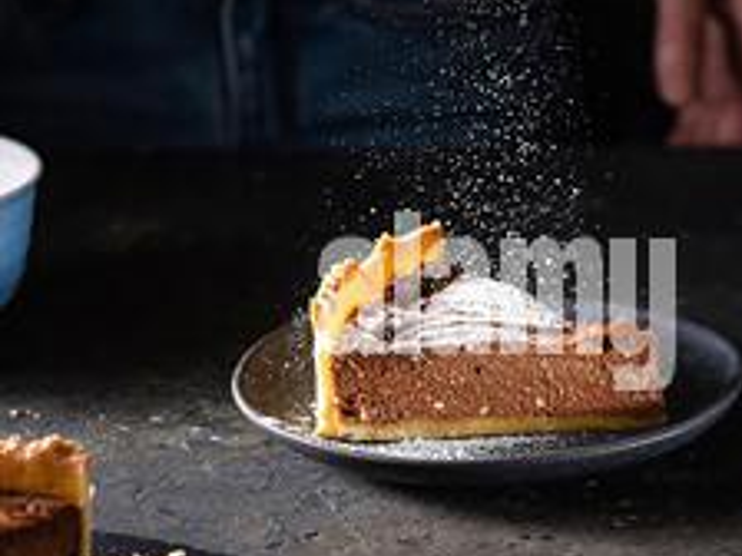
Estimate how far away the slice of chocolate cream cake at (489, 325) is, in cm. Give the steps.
Opposite edges: (313, 347), (657, 336)
Real size ≈ 9.9 cm
Apparent size = sqrt((657 - 313)^2 + (347 - 336)^2) = 344 px
Focal length ≈ 3280 px
Distance from the camera = focal length * real size / apparent size = 3280 * 9.9 / 344 = 94.4 cm
